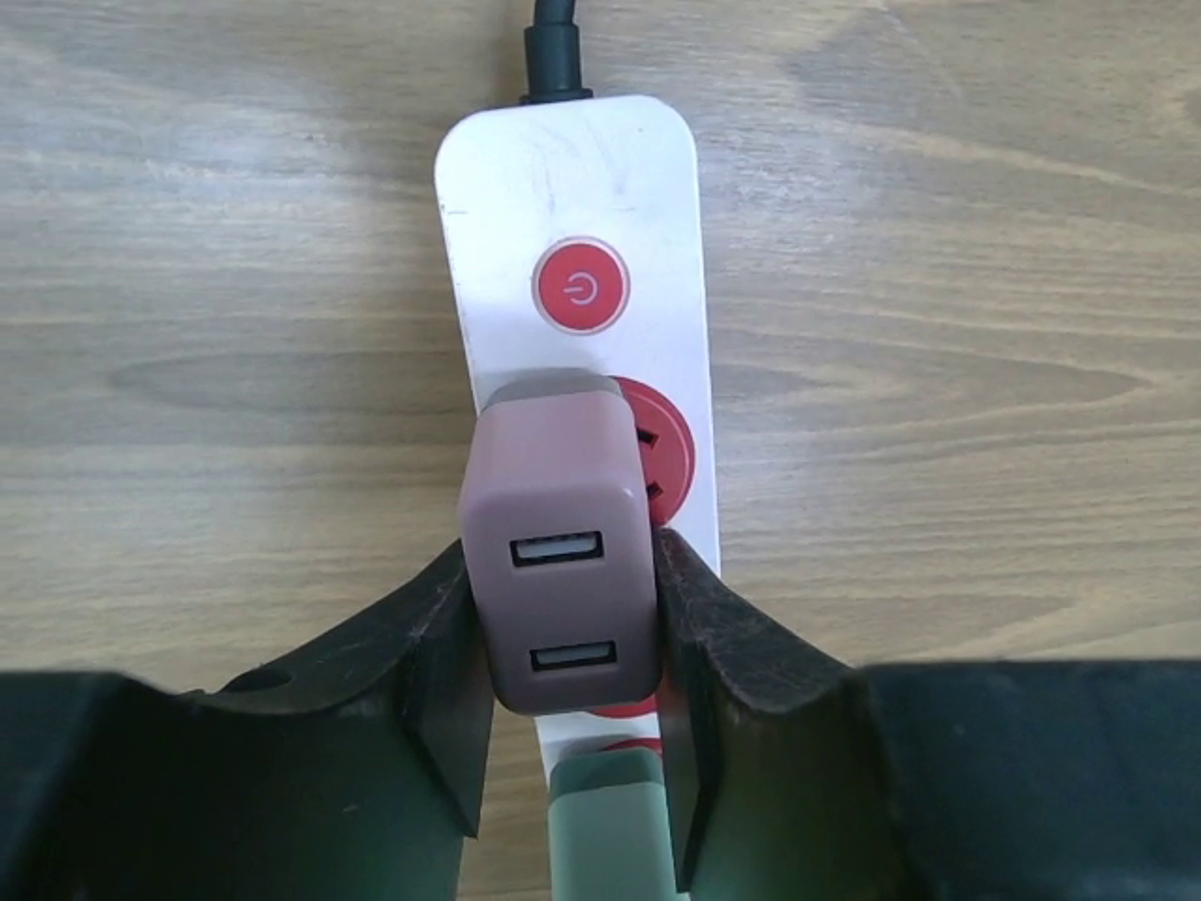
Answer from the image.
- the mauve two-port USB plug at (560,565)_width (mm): 27
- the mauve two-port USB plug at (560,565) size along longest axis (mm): 51
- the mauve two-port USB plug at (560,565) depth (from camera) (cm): 10.6
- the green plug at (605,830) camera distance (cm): 14.7
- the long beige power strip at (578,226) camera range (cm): 12.2
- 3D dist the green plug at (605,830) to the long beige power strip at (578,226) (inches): 4.6
